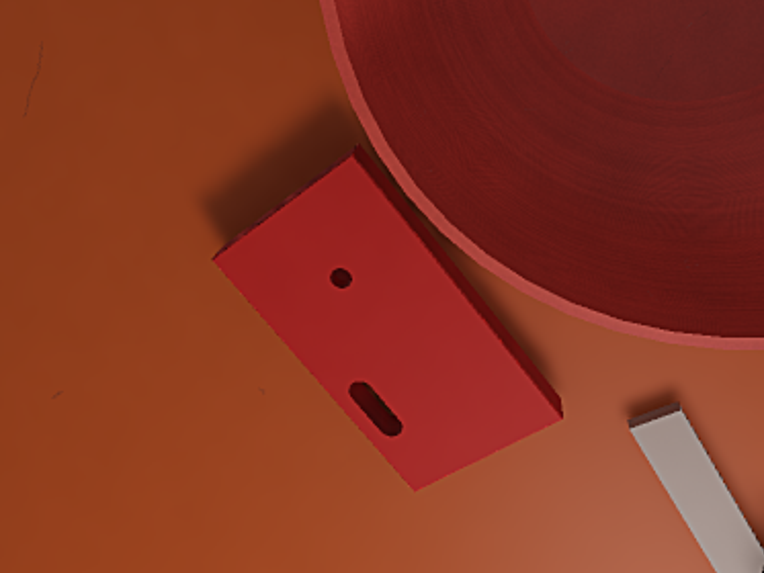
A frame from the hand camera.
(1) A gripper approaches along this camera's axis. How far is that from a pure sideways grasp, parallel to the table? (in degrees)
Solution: 62
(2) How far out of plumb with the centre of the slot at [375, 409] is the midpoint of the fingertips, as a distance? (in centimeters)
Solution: 7
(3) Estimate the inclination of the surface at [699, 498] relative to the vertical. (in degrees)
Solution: 90
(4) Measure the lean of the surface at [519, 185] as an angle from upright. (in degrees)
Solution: 31
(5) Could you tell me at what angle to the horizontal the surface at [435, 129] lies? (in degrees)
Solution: 68
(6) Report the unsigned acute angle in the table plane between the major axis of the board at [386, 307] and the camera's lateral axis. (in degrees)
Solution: 52
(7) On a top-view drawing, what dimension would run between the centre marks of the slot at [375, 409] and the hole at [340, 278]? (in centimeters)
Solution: 5
